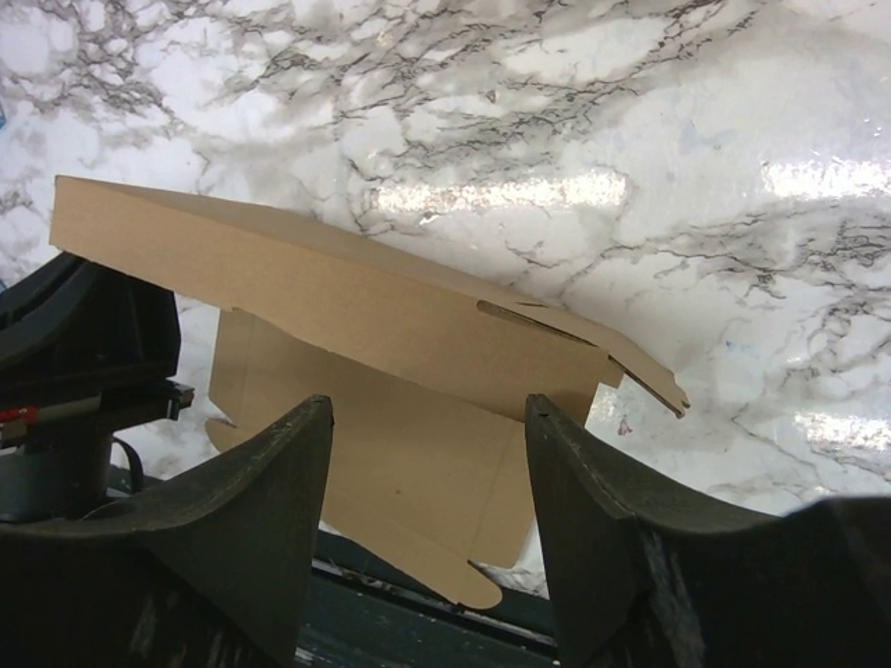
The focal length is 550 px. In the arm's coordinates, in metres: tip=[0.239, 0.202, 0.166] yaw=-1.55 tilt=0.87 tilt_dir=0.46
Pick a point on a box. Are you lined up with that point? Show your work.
Box: at (428, 355)
Going straight down, the gripper lands at: (457, 395)
Gap right in the picture ≈ -0.009 m
Gap up in the picture ≈ 0.012 m
Picture right, in the arm's axes = (cos(yaw), sin(yaw)) = (cos(-1.55), sin(-1.55)) = (0.021, -1.000)
Picture up, in the arm's axes = (-sin(yaw), cos(yaw)) = (1.000, 0.021)
Move = gap right × picture right + gap up × picture up = -0.009 × (0.021, -1.000) + 0.012 × (1.000, 0.021) = (0.012, 0.009) m
New position = tip + move = (0.239, 0.202) + (0.012, 0.009) = (0.251, 0.211) m
Distance to move = √(0.012² + 0.009²) = 0.015 m
Lined up (within 0.02 m)? 0.015 < 0.02, so yes
